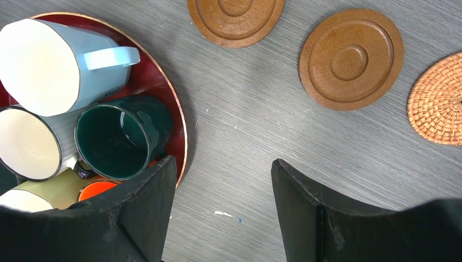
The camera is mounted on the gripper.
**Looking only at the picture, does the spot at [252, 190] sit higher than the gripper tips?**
No.

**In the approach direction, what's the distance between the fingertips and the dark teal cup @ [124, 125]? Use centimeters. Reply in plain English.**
Approx. 13 cm.

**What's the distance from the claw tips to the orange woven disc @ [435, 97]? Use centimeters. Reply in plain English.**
Something like 27 cm.

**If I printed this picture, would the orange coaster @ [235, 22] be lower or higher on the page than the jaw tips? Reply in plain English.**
In the picture, the orange coaster @ [235, 22] appears higher than the jaw tips.

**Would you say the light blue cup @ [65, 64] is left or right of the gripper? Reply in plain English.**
Hmm, left.

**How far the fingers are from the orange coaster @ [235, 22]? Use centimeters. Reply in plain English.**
Close to 19 cm.

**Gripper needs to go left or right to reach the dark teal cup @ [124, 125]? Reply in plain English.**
Left, no doubt.

